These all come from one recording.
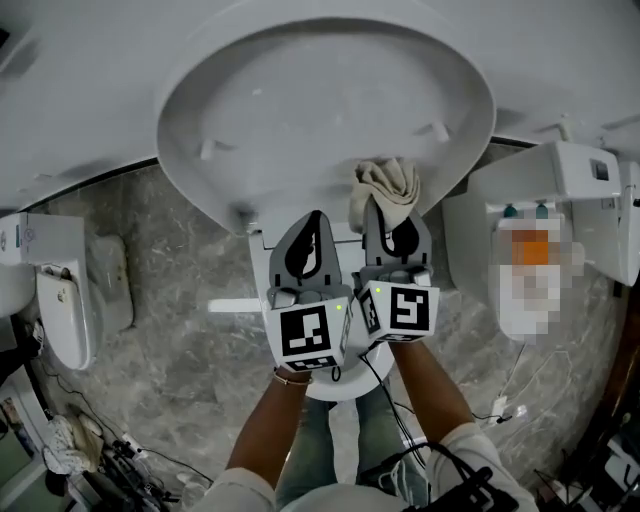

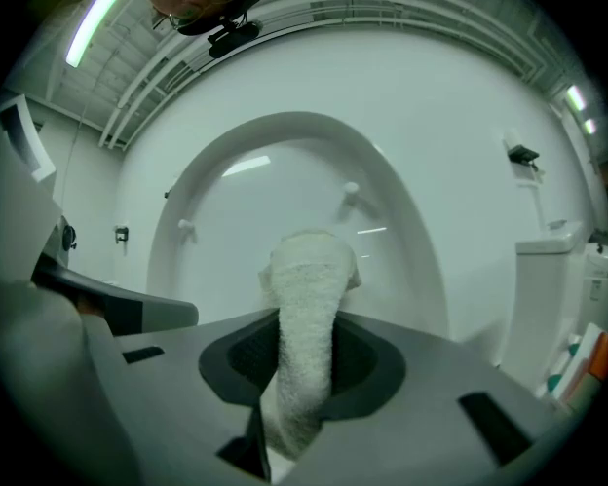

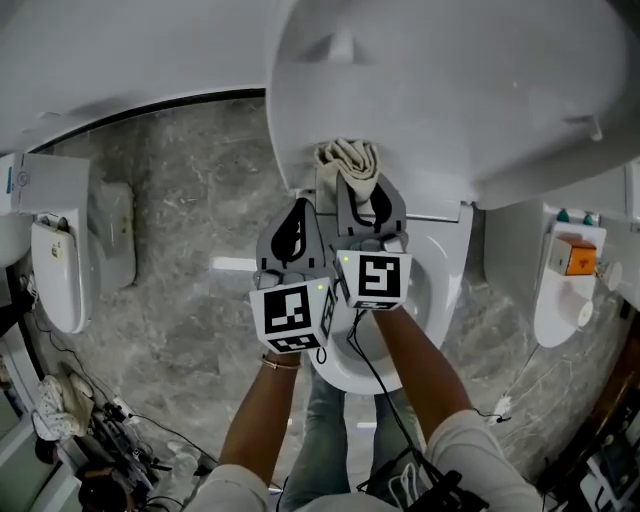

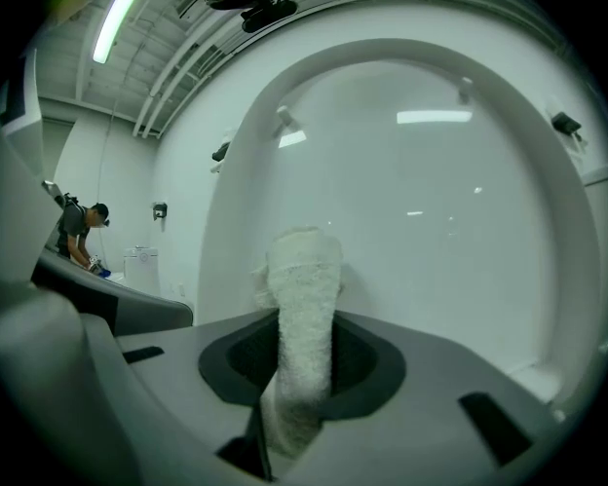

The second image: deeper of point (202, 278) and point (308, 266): Point (202, 278).
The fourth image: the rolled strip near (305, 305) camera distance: 8 cm.
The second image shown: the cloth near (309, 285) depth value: 9 cm.
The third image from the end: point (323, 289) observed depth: 9 cm.
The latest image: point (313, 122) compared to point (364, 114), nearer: Point (364, 114).
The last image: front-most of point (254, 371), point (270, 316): Point (254, 371).
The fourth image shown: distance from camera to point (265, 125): 17 cm.
